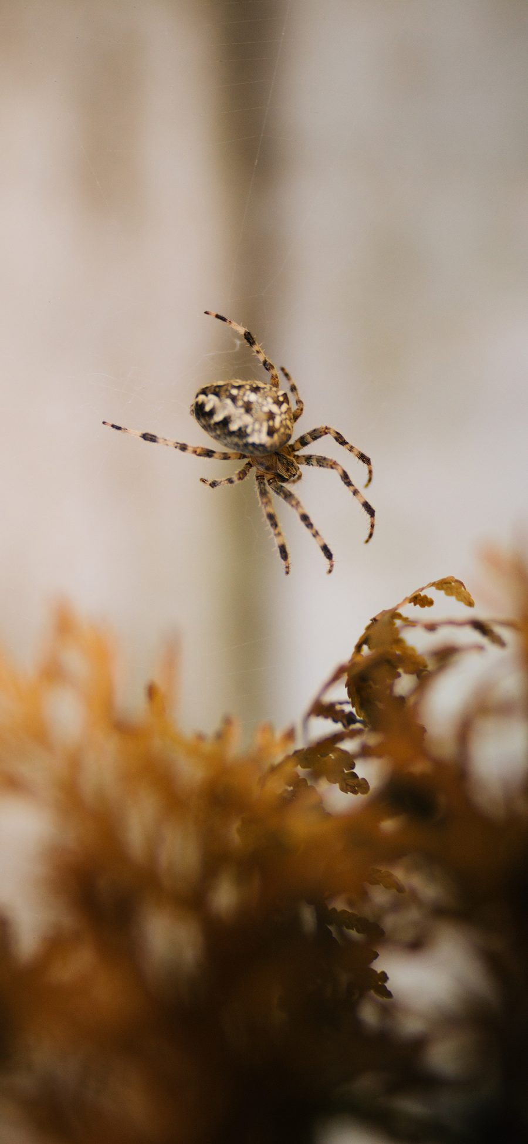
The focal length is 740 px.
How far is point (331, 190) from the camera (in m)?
0.105
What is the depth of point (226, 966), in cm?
4.7
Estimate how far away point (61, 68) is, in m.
0.099
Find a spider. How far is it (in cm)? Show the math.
Location: (263, 441)
Endpoints: (206, 310), (366, 541)
Apparent size = sqrt((366 - 206)^2 + (541 - 310)^2) = 281 px
Physical size ≈ 2.7 cm
Depth = focal length * physical size / apparent size = 740 * 2.7 / 281 = 7.1 cm
